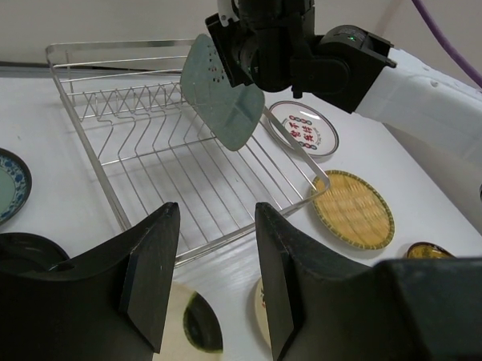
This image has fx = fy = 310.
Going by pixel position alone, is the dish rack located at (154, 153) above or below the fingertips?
above

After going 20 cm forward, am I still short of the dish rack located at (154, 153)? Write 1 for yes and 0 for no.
1

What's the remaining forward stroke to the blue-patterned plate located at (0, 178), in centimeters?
18.6

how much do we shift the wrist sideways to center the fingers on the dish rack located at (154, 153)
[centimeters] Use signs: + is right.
-12.4

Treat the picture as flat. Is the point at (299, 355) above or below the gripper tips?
below

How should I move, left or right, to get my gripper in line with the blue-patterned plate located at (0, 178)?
left

